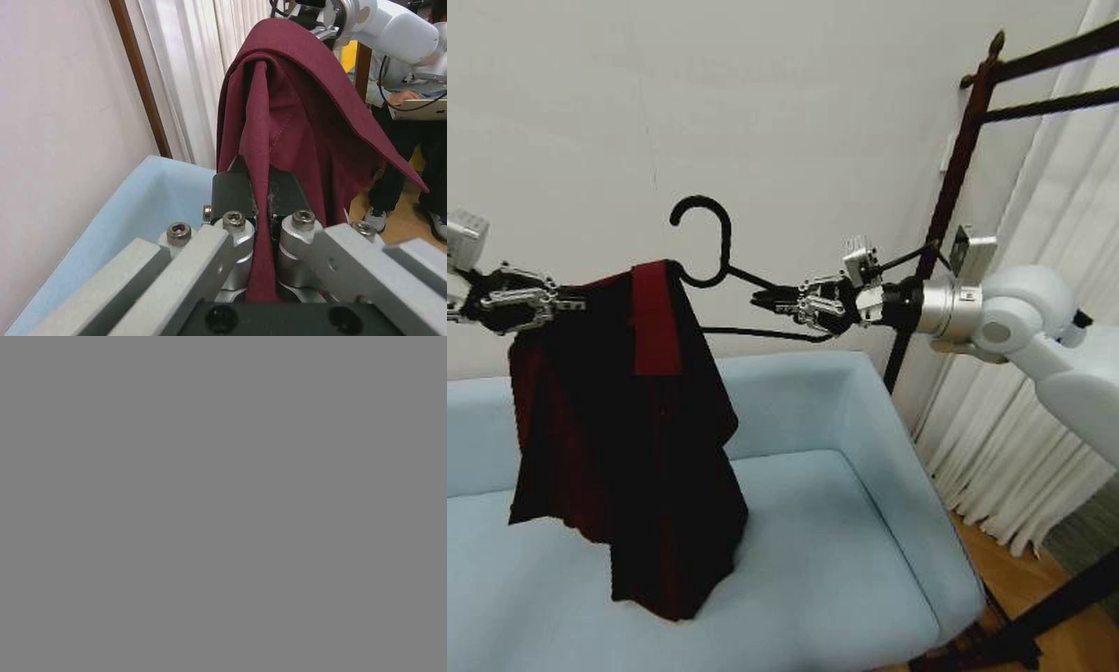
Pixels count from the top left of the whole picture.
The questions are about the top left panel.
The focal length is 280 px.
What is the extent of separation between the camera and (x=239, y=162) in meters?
0.17

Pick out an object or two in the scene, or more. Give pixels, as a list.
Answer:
- cloth (294, 105)
